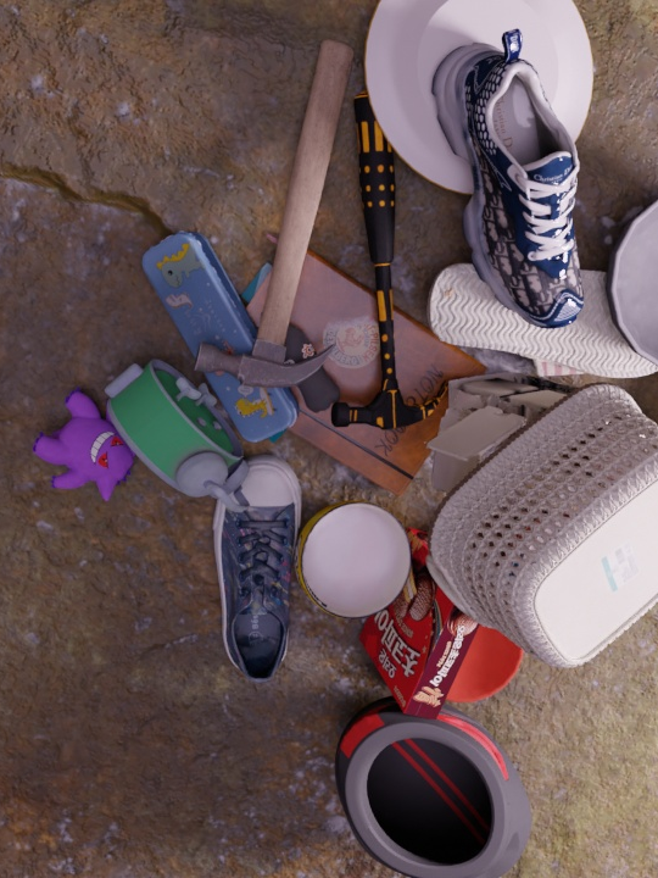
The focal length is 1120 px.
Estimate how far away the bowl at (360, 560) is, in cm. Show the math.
Edge pixels: (295, 560), (411, 560)
Actual size across the line of sight ≈ 11.6 cm
Size in the image = 411 - 295 = 116 px
Depth = focal length · actual size / size in the image = 1120 · 11.6 / 116 = 112.0 cm
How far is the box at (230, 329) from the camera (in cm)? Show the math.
Edge pixels: (162, 239), (277, 438)
Actual size across the line of sight ≈ 21.7 cm
Size in the image = √((277 - 162)² + (438 - 239)²) = 230 px
Depth = focal length · actual size / size in the image = 1120 · 21.7 / 230 = 105.7 cm
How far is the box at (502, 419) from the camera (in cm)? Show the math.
Edge pixels: (434, 490), (565, 384)
Actual size across the line of sight ≈ 16.1 cm
Size in the image = √((565 - 434)² + (490 - 384)²) = 169 px
Depth = focal length · actual size / size in the image = 1120 · 16.1 / 169 = 106.7 cm
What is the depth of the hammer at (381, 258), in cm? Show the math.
Edge pixels: (364, 91), (341, 426)
Actual size across the line of sight ≈ 32.3 cm
Size in the image = √((364 - 341)² + (426 - 91)²) = 336 px
Depth = focal length · actual size / size in the image = 1120 · 32.3 / 336 = 107.7 cm
